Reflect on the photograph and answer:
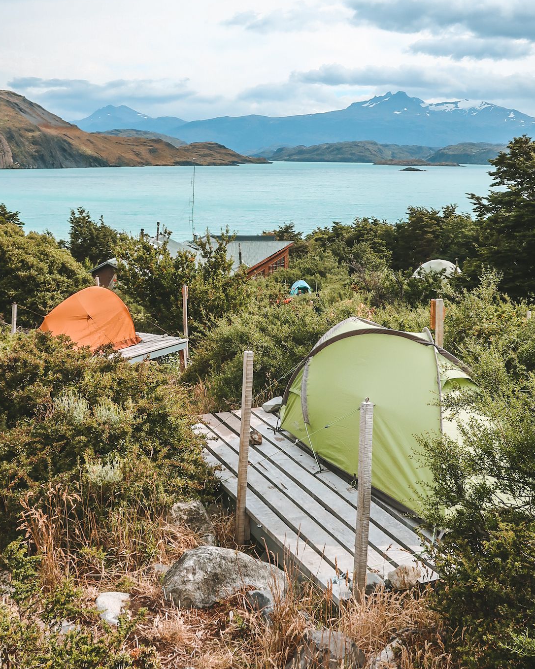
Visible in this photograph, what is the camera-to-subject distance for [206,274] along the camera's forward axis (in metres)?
16.6

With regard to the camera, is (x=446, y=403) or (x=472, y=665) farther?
(x=446, y=403)

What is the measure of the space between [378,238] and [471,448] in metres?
37.6

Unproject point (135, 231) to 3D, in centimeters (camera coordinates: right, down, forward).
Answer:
(-1862, -1446, 7572)

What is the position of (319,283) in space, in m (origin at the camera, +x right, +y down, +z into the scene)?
(2.95, -2.92, 30.48)

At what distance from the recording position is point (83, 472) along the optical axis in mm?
4466

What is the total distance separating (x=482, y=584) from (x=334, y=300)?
46.5 ft

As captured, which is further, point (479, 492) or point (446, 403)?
point (446, 403)

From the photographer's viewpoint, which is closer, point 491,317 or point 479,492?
point 479,492

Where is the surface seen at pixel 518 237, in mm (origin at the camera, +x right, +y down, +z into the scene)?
(8417, -3268, 18079)

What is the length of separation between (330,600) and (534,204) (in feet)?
58.1

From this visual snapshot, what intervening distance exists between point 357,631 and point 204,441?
10.6 feet

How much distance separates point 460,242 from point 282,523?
29587 mm

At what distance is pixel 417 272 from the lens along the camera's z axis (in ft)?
85.3

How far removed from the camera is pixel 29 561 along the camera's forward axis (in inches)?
119

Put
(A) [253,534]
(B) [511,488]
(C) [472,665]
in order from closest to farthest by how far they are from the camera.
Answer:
(C) [472,665] → (B) [511,488] → (A) [253,534]

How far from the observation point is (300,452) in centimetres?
651

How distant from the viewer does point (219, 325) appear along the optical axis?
11.5m

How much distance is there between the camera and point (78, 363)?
18.2ft

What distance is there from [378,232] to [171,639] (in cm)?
4078

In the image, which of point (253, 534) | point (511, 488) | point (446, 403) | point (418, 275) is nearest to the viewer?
point (511, 488)

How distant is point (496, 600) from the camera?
2.55m

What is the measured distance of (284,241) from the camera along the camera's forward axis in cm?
4178
